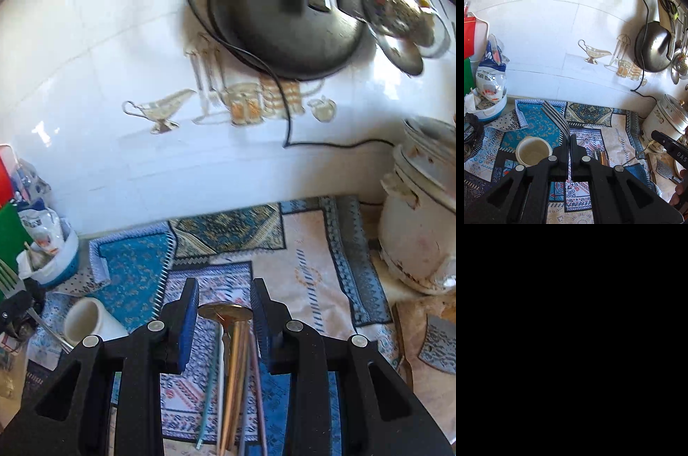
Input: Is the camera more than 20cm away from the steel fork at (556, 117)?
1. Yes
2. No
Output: 2.
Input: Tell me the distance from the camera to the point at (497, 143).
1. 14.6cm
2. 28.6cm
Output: 2.
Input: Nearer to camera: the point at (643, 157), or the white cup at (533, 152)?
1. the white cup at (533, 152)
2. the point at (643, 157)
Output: 1.
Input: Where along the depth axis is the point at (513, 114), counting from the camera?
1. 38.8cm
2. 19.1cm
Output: 1.
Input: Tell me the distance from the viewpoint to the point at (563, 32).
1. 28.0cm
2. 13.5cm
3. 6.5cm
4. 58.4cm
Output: 1.
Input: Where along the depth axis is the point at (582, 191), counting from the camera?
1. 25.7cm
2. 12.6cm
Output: 1.
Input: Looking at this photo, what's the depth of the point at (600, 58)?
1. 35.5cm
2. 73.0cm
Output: 1.
